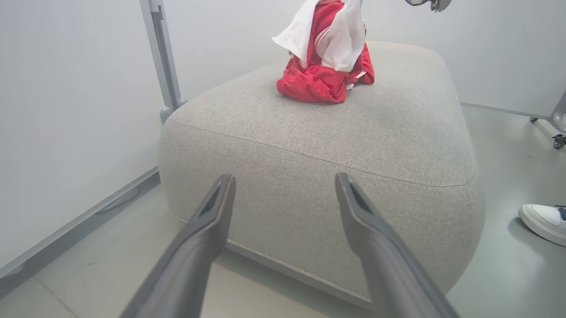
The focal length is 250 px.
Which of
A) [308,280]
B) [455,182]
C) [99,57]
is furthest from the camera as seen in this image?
[99,57]

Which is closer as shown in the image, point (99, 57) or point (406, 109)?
point (406, 109)

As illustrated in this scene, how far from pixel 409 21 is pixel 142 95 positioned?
1.119 m

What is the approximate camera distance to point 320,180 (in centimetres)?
32.4

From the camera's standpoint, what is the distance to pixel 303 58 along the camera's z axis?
1.318 ft

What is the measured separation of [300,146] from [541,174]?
0.972 metres

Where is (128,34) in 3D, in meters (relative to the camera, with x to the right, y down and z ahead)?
(-0.364, -0.292, 0.566)

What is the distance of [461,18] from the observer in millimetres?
962

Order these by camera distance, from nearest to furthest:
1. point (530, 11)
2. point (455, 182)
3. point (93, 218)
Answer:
point (455, 182) → point (93, 218) → point (530, 11)

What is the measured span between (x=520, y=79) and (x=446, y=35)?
36.0cm

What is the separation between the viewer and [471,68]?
1.037 meters

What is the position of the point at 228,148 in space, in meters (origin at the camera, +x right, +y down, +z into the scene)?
(-0.082, -0.016, 0.378)

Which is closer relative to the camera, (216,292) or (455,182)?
(455,182)

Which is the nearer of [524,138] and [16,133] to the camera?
[16,133]

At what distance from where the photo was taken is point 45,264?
551 mm

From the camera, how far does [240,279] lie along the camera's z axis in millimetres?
530

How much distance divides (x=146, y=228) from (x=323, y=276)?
477 millimetres

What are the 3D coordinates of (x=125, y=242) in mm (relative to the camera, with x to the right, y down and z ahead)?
(-376, 199, 604)

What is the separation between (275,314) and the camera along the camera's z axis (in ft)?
1.554

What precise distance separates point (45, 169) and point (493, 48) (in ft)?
4.986

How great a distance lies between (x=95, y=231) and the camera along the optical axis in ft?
2.068

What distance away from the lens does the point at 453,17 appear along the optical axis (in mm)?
973

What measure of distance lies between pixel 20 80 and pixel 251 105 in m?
0.411
